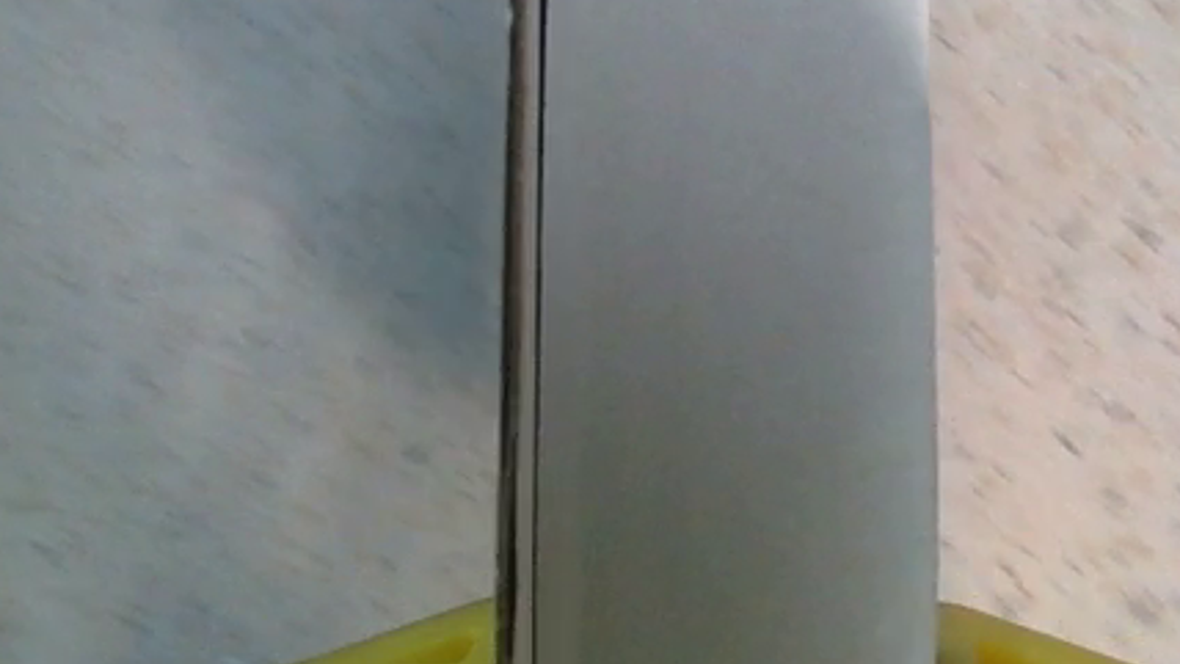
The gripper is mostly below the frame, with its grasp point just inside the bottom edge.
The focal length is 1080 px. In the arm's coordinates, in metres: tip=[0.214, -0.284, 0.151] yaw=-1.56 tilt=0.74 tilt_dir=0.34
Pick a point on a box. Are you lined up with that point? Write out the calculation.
Box: at (723, 241)
Going straight down, the gripper lands at: (723, 659)
Error right in the image ≈ 0.010 m
Error up in the image ≈ 0.030 m
Image right, in the arm's axes = (cos(yaw), sin(yaw)) = (cos(-1.56), sin(-1.56)) = (0.011, -1.000)
Image up, in the arm's axes = (-sin(yaw), cos(yaw)) = (1.000, 0.011)
Move = error right × image right + error up × image up = 0.010 × (0.011, -1.000) + 0.030 × (1.000, 0.011) = (0.030, -0.010) m
Goal = tip + move = (0.214, -0.284) + (0.030, -0.010) = (0.244, -0.294) m
Distance to move = √(0.030² + (-0.010)²) = 0.032 m
Lined up (within 0.02 m)? 0.032 ≥ 0.02, so no
